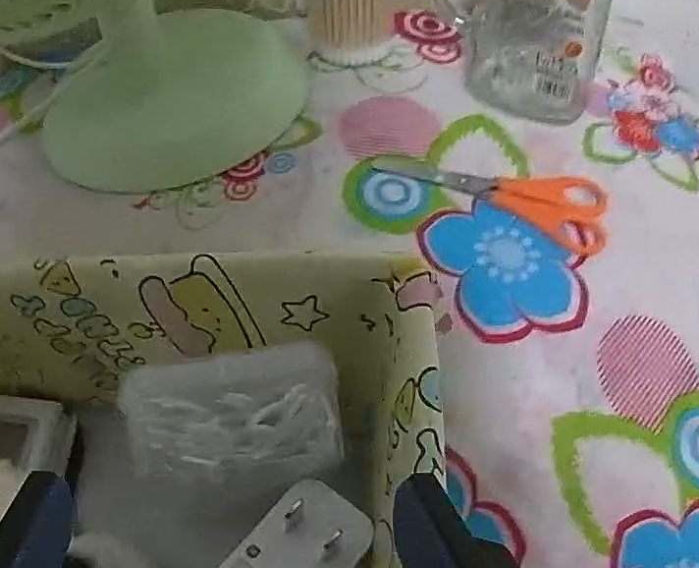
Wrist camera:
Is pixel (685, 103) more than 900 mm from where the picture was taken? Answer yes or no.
No.
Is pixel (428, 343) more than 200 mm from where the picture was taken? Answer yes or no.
No.
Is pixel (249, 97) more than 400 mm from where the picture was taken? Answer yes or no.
No.
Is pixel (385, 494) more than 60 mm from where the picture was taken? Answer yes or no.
Yes.
